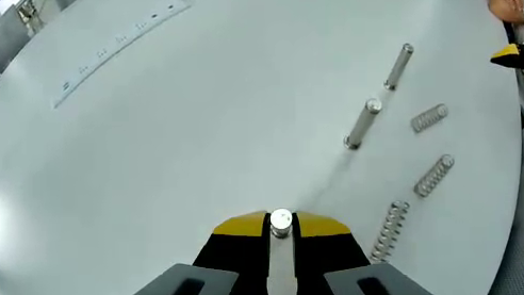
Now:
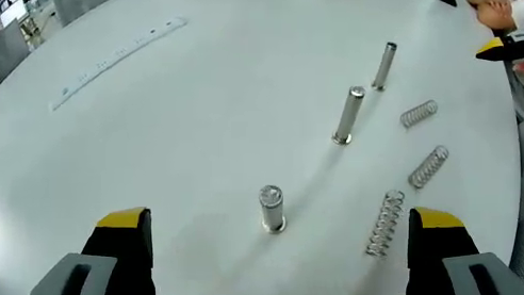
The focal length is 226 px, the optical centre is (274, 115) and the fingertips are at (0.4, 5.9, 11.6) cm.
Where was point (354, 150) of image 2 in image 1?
[364, 156]
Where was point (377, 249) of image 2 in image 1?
[380, 256]
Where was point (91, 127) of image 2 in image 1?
[94, 125]
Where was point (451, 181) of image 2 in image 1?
[454, 190]
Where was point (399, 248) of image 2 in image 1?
[400, 256]
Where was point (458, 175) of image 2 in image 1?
[461, 184]
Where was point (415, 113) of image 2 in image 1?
[426, 117]
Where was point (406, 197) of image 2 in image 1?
[410, 207]
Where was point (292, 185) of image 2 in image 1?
[301, 192]
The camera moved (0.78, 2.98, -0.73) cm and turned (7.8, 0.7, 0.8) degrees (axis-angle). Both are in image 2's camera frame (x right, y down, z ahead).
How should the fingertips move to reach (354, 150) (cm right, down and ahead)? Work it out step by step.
Match in image 1: (364, 156)
Lens distortion: small
Without the rotation = (364, 156) rotated by (-7.8, -0.7, -0.8) degrees = (365, 187)
Parallax in y = 187 − 150 = 37 px
Pixels from centre = 187 − 115 = 72 px
Depth = (focal length × move down − pixels from centre × move ahead) / parallax = (226 × 2.98 − 72 × (-0.73)) / 37 = (673.48 − (-52.56)) / 37 = 726.04 / 37 = 19.6 cm
Right of the camera ≈ 7.3 cm
Down from the camera ≈ 3.2 cm
From the fingertips = (right, down, depth) − fingertips = (7.3, 3.2, 19.6) − (0.4, 5.9, 11.6) = (6.9, -2.7, 8.0) cm
Between the fingers? no
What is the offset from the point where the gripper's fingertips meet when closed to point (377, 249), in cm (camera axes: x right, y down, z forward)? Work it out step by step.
Match in image 1: (380, 256)
Lens distortion: too large to triangulate
Estimated depth ≈ 13.0 cm
Right of the camera ≈ 7.5 cm
Down from the camera ≈ 9.8 cm
From the fingertips = (right, down, depth) − fingertips = (7.5, 9.8, 13.0) − (0.4, 5.9, 11.6) = (7.1, 3.9, 1.4) cm
Between the fingers? no
